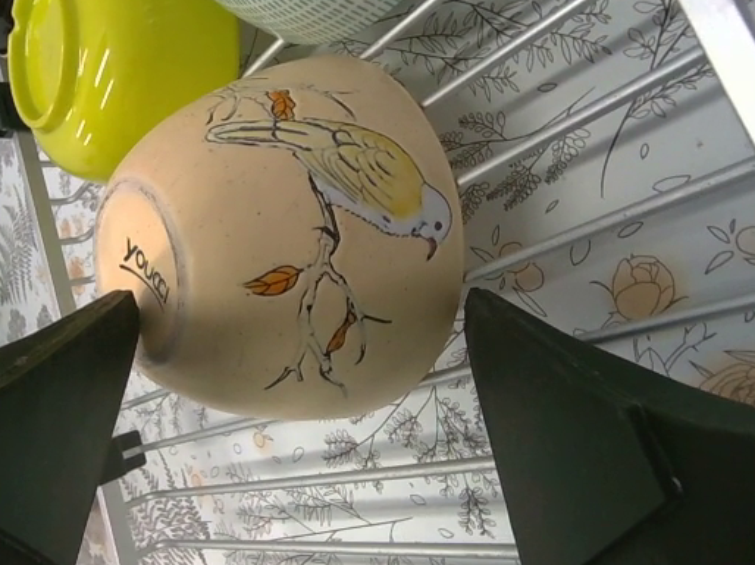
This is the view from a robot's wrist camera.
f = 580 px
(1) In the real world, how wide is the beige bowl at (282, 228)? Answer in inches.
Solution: 3.4
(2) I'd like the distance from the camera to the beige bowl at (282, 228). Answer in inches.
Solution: 5.2
